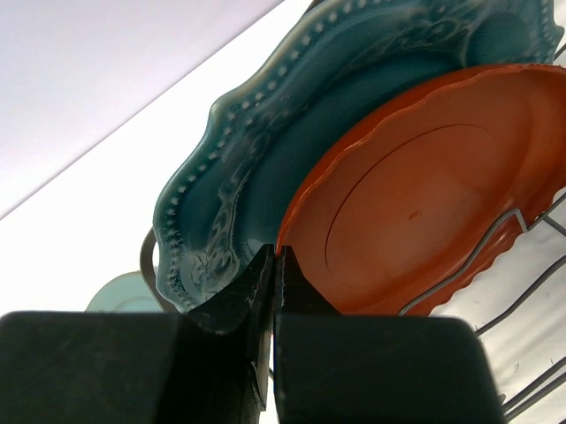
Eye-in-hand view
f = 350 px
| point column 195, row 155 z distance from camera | 10 centimetres |
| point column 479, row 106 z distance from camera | 15 centimetres |
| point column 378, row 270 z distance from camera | 20 centimetres |
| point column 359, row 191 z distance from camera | 16 centimetres |
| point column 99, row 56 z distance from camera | 32 centimetres |
